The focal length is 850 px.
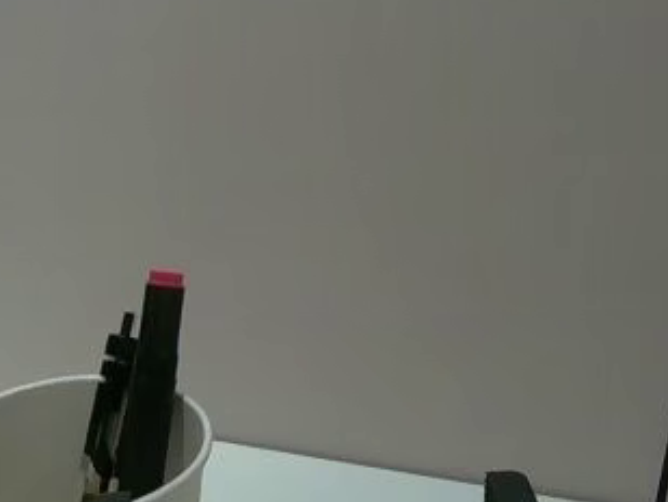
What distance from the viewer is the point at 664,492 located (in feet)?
1.39

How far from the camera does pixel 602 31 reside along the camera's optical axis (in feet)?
1.19

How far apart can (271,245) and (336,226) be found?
0.04 meters

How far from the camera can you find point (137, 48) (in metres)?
0.41

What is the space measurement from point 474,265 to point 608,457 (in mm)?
118

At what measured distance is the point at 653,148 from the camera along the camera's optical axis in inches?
14.68

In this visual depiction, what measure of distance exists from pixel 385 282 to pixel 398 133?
75 mm

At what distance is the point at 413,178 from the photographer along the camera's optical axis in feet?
1.32

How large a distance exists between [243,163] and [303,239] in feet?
0.16

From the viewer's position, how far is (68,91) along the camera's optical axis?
0.43 m

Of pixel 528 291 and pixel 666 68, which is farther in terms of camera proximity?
pixel 528 291

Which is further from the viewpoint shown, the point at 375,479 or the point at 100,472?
the point at 375,479

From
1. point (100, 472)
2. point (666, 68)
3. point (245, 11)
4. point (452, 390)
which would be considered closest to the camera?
point (100, 472)

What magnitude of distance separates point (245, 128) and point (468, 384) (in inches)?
6.65

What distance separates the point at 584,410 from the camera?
1.380 ft

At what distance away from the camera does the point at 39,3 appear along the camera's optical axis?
41.9cm

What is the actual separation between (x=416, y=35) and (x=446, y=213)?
0.08 m

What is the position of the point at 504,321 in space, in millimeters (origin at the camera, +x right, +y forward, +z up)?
(82, 416, -34)

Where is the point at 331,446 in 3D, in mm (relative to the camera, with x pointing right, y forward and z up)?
(-2, 466, -107)

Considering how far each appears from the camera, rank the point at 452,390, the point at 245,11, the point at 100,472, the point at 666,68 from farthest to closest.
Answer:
the point at 452,390, the point at 245,11, the point at 666,68, the point at 100,472

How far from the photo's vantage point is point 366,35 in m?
0.39

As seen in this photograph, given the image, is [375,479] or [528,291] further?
[375,479]

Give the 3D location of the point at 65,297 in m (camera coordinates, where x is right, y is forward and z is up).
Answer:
(-0.152, 0.475, -0.026)
